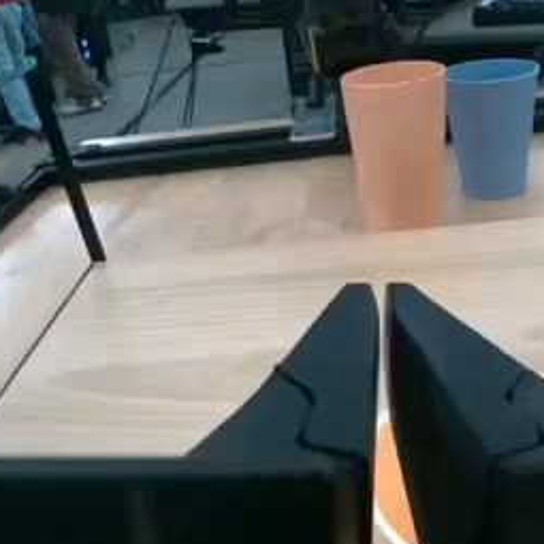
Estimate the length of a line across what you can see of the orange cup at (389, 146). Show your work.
Real size: about 6.8 cm
Opposite edges: (353, 146), (444, 146)
Apparent size = 444 - 353 = 91 px
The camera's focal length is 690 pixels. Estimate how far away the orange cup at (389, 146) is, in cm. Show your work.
Distance = focal length * real size / apparent size = 690 * 6.8 / 91 = 51.6 cm
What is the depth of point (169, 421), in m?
0.297
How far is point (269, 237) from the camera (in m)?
0.575
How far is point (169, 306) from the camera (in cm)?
39.6
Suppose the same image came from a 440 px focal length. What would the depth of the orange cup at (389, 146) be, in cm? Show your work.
Distance = focal length * real size / apparent size = 440 * 6.8 / 91 = 32.9 cm
